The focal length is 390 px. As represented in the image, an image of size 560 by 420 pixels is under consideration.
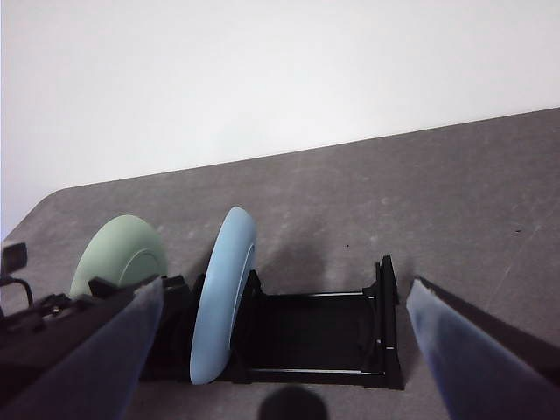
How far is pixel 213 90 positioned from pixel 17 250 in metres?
0.51

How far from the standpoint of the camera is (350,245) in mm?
594

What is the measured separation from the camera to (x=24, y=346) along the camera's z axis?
0.269ft

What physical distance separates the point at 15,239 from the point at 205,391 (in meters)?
0.68

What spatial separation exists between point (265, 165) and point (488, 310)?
1.688ft

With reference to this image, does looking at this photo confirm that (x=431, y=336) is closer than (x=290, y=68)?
Yes

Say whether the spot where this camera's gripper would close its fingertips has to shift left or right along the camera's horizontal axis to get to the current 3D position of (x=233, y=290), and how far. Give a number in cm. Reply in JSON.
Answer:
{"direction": "left", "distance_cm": 5.2}

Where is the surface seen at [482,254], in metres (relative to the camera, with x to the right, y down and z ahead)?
(0.253, 0.059, 0.514)

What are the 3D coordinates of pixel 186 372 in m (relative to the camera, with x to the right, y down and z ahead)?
(-0.122, 0.199, 0.482)

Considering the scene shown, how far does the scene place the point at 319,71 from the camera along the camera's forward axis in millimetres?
738

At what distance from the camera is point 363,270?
1.807 feet

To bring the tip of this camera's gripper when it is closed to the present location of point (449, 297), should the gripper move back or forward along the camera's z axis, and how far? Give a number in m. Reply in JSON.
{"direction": "back", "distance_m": 0.021}

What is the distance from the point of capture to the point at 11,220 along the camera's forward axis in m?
1.12

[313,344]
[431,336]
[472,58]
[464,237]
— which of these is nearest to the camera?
[431,336]

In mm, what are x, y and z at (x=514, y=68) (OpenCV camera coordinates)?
(390, -241, 681)

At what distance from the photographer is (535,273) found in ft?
1.55

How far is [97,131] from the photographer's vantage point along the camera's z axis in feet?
2.95

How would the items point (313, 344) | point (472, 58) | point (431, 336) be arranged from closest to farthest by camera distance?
1. point (431, 336)
2. point (313, 344)
3. point (472, 58)

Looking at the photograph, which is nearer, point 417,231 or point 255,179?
point 417,231

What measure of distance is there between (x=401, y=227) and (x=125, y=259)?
0.38 metres

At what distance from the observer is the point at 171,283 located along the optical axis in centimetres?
43.9

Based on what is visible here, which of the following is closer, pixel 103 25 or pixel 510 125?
pixel 510 125

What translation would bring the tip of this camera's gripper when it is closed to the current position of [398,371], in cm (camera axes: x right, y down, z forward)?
(11.2, 13.7, 26.2)

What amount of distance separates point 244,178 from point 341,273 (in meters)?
0.34

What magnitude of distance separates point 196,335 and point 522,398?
32.3 centimetres

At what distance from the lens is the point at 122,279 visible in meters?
0.45

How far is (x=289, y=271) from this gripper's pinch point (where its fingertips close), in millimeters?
461
